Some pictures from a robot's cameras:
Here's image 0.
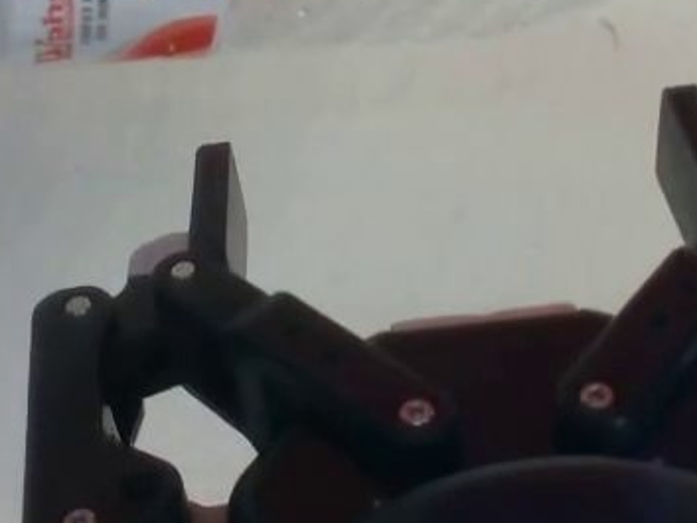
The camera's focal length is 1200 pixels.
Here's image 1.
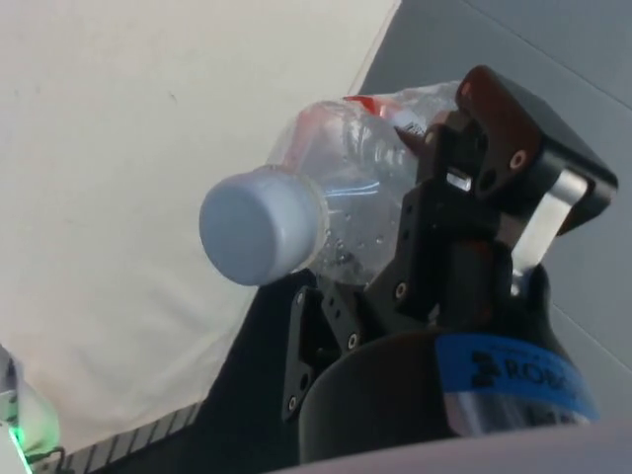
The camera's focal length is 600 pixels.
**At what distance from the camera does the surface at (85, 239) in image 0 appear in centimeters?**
39.6

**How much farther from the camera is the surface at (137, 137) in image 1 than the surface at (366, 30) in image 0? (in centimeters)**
28.9

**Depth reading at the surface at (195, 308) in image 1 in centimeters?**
87.7

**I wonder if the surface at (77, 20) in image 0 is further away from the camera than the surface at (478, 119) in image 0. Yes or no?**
No.

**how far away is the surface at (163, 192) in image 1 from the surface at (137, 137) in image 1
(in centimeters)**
8.9

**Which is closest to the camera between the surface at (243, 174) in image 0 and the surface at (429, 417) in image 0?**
surface at (429, 417) in image 0

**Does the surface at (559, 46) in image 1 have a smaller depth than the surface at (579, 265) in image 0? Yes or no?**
No.

